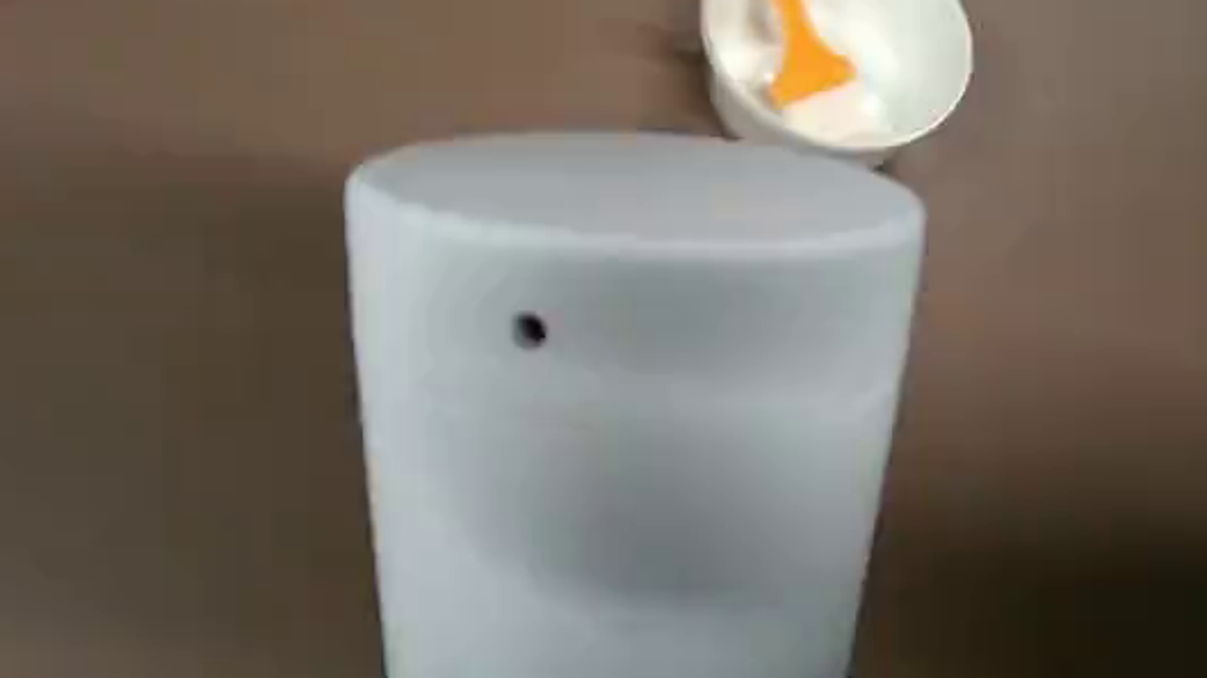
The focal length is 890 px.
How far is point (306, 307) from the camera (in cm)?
35.7
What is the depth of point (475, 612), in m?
0.089
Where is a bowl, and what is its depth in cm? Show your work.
Pixel: (879, 1)
Edge pixels: (701, 11), (971, 67)
Size in the image = √((971 − 701)² + (67 − 11)²) = 276 px
Actual size ≈ 11.6 cm
Depth = focal length × actual size / size in the image = 890 × 11.6 / 276 = 37.4 cm
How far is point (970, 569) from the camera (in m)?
0.359
